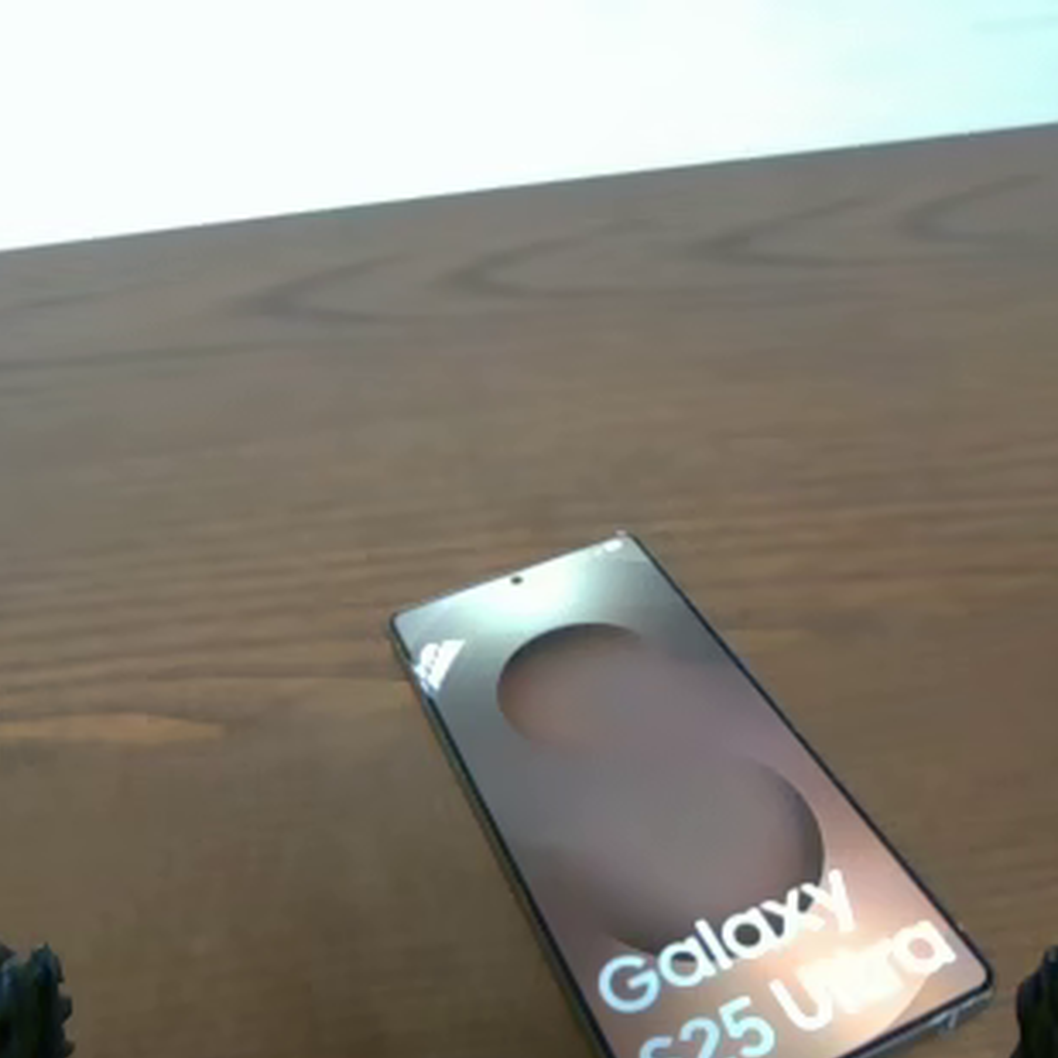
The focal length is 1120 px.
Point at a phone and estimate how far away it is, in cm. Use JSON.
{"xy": [761, 956], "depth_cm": 22.7}
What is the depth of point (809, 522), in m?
0.34
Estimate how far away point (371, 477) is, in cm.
37.6
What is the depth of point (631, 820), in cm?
25.5
